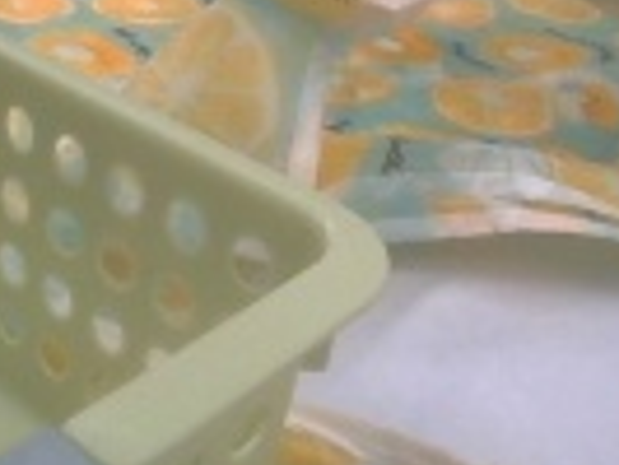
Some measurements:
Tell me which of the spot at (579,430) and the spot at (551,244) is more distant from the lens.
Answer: The spot at (551,244).
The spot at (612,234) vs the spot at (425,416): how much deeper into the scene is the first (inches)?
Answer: 2.7 inches.
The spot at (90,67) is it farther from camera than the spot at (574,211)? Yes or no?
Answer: Yes.
